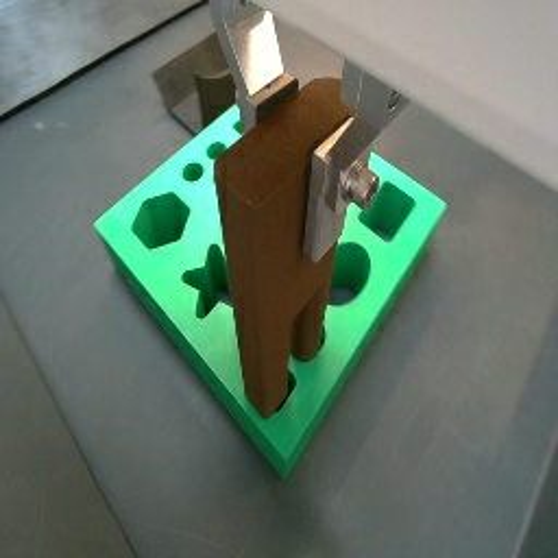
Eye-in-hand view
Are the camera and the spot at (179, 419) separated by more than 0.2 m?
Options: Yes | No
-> Yes
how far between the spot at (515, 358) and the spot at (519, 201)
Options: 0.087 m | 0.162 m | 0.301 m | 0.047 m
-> 0.162 m
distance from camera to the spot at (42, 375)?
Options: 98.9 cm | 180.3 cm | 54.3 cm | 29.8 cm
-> 29.8 cm
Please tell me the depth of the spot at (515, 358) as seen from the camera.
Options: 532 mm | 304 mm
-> 304 mm
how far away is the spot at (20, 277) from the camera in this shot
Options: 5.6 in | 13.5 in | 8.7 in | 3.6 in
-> 13.5 in
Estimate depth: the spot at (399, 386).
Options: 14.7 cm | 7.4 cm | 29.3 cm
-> 29.3 cm
